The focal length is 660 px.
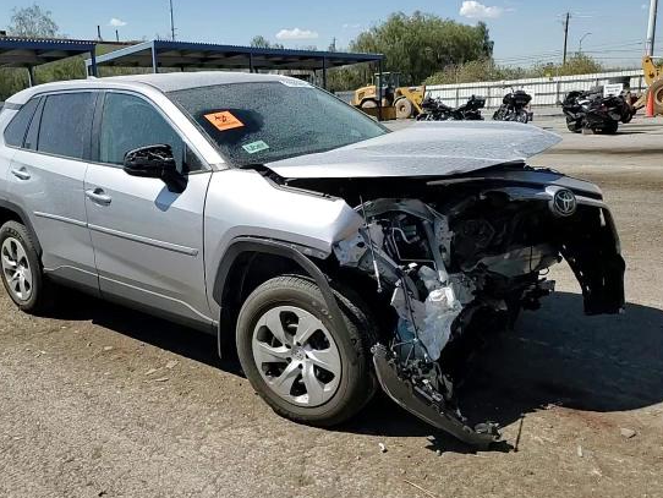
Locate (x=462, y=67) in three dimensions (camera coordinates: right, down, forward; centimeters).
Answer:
(1277, -1761, 6407)

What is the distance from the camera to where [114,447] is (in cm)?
336

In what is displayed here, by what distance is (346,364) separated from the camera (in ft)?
10.5

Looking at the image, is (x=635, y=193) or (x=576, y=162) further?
(x=576, y=162)

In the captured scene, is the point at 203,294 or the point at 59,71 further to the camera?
the point at 59,71

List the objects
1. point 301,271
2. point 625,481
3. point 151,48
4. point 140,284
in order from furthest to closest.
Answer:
point 151,48, point 140,284, point 301,271, point 625,481

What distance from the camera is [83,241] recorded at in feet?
14.6

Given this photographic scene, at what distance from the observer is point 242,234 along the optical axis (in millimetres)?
3422

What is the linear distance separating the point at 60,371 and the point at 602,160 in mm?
12090

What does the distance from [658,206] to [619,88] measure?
21.9m

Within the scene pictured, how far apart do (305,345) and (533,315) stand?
228cm

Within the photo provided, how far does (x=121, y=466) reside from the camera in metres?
3.18

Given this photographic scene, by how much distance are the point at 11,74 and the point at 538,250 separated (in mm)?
47131

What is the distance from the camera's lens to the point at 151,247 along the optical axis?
12.9 ft

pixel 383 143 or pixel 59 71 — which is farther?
pixel 59 71

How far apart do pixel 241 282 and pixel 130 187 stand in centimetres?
99

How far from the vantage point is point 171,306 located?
3.99m

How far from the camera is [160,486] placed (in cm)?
301

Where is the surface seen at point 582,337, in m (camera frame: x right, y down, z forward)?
(1.71, 0.60, 4.53)

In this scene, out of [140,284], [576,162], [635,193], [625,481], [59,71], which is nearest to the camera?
[625,481]

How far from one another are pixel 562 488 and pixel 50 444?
252 centimetres

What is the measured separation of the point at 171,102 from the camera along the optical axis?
13.1 ft

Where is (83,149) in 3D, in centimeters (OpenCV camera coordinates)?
(-172, -69, 448)
